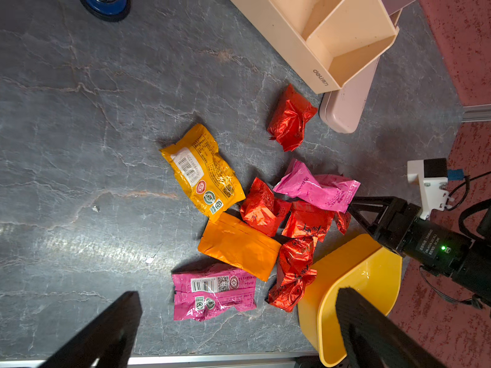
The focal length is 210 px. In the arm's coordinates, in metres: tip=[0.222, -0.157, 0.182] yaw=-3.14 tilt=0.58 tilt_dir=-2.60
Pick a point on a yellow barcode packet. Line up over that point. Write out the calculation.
Yellow barcode packet: pixel (205, 177)
Going straight down, the gripper lands at: (166, 203)
Error right in the picture ≈ 0.040 m
Error up in the picture ≈ 0.030 m
Picture right, in the arm's axes = (cos(yaw), sin(yaw)) = (cos(-3.14), sin(-3.14)) = (-1.000, -0.002)
Picture up, in the arm's axes = (-sin(yaw), cos(yaw)) = (0.002, -1.000)
Move = error right · picture right + error up · picture up = 0.040 · (-1.000, -0.002) + 0.030 · (0.002, -1.000) = (-0.040, -0.030) m
Target = tip + move = (0.222, -0.157) + (-0.040, -0.030) = (0.182, -0.187) m
Length of the move = √((-0.040)² + (-0.030)²) = 0.050 m
Lined up already (within 0.02 m)? 0.050 ≥ 0.02, so no
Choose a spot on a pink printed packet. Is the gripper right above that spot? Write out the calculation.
Pink printed packet: pixel (211, 290)
Going straight down, the gripper lands at: (166, 203)
Error right in the picture ≈ 0.041 m
Error up in the picture ≈ -0.099 m
Picture right, in the arm's axes = (cos(yaw), sin(yaw)) = (cos(-3.14), sin(-3.14)) = (-1.000, -0.002)
Picture up, in the arm's axes = (-sin(yaw), cos(yaw)) = (0.002, -1.000)
Move = error right · picture right + error up · picture up = 0.041 · (-1.000, -0.002) + (-0.099) · (0.002, -1.000) = (-0.041, 0.099) m
Target = tip + move = (0.222, -0.157) + (-0.041, 0.099) = (0.181, -0.058) m
Length of the move = √((-0.041)² + 0.099²) = 0.107 m
Lined up (within 0.02 m)? 0.107 ≥ 0.02, so no
